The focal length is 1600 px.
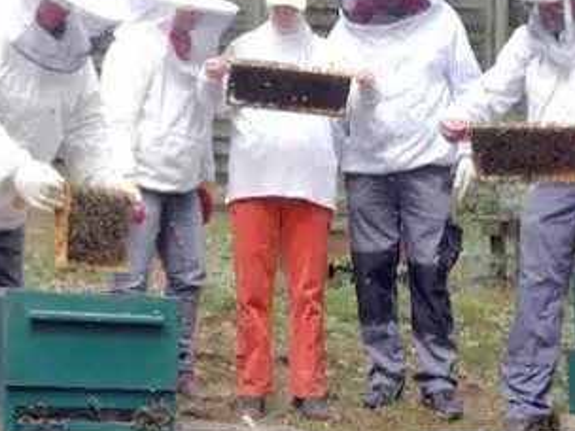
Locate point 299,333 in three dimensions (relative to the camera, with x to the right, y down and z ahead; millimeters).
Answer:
(58, 550, 7490)

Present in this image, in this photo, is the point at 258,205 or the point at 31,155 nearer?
the point at 31,155

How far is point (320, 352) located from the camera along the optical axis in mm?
7525

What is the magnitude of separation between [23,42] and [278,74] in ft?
6.64

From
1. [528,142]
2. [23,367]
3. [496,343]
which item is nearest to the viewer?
[23,367]

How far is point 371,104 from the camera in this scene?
7.58 meters

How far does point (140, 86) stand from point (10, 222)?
187 cm

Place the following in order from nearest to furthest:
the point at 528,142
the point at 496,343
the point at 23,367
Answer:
the point at 23,367
the point at 528,142
the point at 496,343

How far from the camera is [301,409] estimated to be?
24.8ft

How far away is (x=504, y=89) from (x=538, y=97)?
174 millimetres

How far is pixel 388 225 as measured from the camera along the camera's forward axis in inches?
303

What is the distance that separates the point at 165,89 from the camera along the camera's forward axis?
7576 millimetres

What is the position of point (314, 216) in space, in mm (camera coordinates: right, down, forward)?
(128, 4, 7460)

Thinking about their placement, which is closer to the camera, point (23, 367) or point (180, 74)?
point (23, 367)

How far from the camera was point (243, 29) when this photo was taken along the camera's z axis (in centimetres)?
1780

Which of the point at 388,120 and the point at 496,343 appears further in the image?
the point at 496,343

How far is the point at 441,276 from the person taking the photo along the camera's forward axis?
7.74m

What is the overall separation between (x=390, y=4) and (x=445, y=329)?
1601 mm

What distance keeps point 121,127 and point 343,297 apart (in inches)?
195

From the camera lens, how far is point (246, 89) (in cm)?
728

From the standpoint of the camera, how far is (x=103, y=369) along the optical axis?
5.26 metres

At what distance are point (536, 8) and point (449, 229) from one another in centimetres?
126

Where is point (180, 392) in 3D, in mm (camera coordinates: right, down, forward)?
(-519, 862, 7890)
